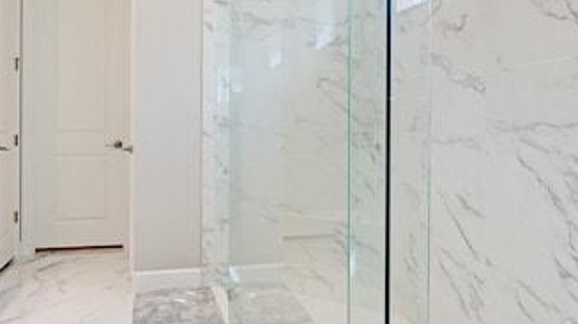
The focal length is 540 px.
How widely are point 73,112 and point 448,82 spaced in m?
2.97

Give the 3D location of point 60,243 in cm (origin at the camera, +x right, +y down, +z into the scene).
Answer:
(-177, 62, 418)

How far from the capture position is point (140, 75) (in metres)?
3.21

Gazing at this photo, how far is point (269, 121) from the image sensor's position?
2018mm

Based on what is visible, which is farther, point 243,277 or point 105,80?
point 105,80

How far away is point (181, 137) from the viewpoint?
130 inches

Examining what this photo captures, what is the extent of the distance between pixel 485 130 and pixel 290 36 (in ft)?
2.90

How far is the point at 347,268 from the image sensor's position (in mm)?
1200

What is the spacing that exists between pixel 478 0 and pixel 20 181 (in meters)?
3.43

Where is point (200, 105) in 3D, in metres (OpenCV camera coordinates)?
(-0.55, -0.35, 3.31)

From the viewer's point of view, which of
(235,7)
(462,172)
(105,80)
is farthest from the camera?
(105,80)

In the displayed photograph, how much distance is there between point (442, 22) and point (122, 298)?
227 centimetres

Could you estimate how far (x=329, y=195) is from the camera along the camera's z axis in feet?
4.39

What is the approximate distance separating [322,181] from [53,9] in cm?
342

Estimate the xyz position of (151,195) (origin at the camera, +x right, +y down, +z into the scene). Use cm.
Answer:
(-84, 20, 328)

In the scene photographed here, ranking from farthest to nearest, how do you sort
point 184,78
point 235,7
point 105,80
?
point 105,80, point 184,78, point 235,7

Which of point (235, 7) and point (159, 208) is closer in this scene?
point (235, 7)

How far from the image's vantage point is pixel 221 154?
3312 mm

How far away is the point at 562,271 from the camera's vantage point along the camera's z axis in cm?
174

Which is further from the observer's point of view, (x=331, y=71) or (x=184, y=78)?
(x=184, y=78)

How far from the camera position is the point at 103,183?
4.23m

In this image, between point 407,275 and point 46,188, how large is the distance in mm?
3702

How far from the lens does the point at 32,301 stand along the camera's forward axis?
3.05m
